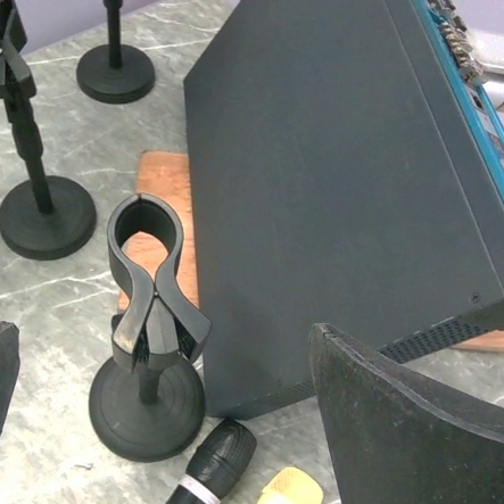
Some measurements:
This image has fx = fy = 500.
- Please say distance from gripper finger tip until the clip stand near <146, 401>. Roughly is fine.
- 32cm
